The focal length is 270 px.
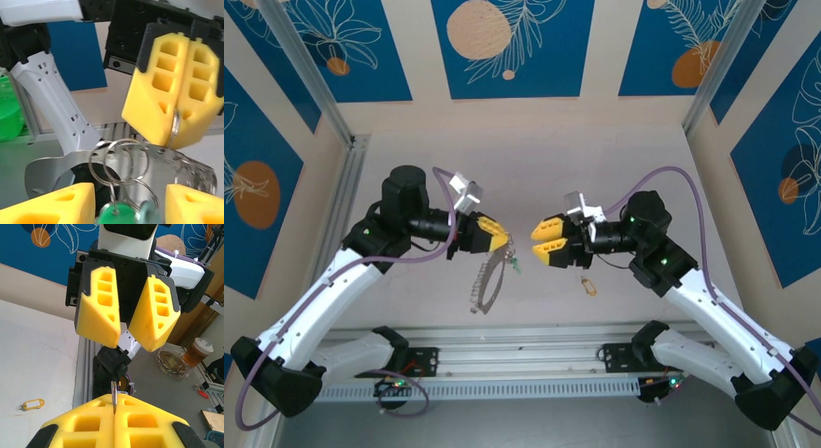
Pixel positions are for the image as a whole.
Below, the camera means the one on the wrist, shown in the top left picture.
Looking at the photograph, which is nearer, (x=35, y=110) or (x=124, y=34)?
(x=124, y=34)

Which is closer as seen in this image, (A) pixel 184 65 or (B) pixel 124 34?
(A) pixel 184 65

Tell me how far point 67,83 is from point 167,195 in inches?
28.46

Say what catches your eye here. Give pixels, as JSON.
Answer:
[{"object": "band", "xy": [186, 171]}]

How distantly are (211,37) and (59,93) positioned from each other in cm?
34.1

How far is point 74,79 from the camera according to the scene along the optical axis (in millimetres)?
781

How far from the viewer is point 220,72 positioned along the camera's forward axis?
14.4 centimetres

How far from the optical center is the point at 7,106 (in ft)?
3.619

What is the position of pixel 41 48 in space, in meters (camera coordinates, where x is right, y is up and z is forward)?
(-0.118, 0.107, 0.457)

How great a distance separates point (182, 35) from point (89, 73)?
62.2cm

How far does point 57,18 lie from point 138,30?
0.638 ft

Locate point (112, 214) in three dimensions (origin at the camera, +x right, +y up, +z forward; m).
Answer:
(0.000, -0.053, 0.144)

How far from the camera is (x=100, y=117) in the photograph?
0.834m

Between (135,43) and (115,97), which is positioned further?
(115,97)

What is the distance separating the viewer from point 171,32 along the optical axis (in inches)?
6.06

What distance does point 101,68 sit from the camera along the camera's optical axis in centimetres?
75.0

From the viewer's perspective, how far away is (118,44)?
19.1cm

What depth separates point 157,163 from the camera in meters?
0.131
